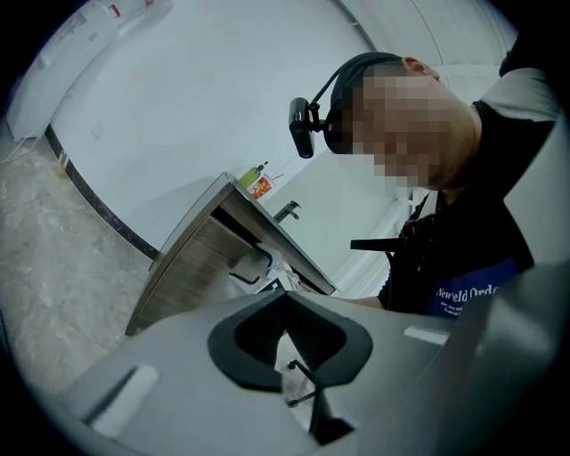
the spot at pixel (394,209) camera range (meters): 1.835
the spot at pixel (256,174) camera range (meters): 0.622
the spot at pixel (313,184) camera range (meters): 1.084
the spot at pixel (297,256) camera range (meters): 0.404
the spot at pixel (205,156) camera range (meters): 0.598
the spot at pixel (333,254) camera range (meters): 1.627
